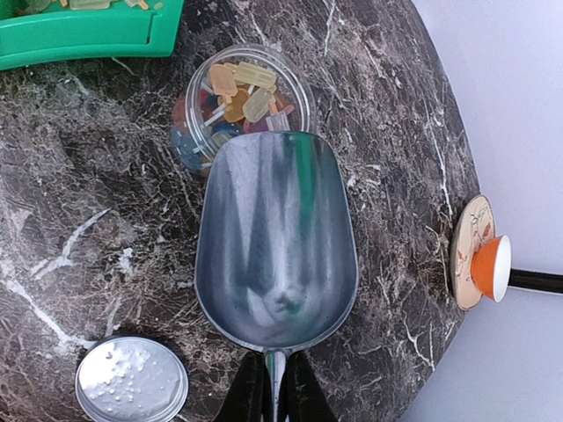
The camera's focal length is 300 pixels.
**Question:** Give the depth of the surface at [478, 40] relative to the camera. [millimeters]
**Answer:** 361 millimeters

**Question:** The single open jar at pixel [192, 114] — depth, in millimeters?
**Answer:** 156 millimeters

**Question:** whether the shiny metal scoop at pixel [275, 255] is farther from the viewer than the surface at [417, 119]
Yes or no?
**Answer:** no

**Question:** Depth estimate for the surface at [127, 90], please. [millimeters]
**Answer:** 182 millimeters

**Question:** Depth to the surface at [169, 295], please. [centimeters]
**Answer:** 20.2 centimeters

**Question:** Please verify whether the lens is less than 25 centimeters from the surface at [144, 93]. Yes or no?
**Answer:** yes

